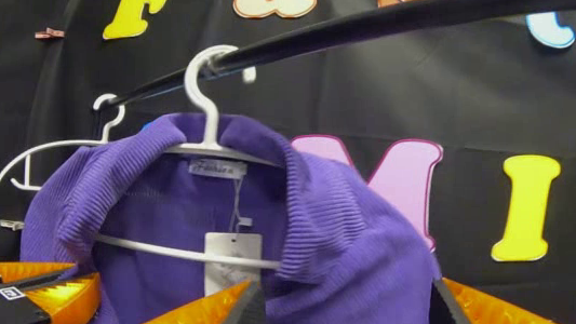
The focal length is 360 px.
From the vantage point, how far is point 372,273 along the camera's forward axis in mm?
234

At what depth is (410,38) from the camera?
2.560ft

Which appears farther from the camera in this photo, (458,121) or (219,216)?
(458,121)

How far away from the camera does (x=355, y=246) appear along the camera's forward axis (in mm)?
229

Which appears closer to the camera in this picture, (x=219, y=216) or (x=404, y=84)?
(x=219, y=216)

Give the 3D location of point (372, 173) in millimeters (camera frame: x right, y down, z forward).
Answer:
(189, 31, 764)

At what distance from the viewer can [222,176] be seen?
0.283m

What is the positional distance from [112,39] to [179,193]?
901mm

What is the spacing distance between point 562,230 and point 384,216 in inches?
29.20

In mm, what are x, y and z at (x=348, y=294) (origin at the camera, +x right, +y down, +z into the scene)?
(39, 106, 225)

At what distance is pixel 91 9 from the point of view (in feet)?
3.101

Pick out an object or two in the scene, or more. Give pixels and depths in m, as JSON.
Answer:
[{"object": "dark rail", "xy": [517, 1], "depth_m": 0.112}]

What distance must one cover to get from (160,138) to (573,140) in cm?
94.2

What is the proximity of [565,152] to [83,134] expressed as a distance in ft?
4.378

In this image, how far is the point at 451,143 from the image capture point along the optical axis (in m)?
0.739

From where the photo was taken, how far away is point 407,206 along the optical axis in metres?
0.729

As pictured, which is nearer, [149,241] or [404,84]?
[149,241]

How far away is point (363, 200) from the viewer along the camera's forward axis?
257 millimetres
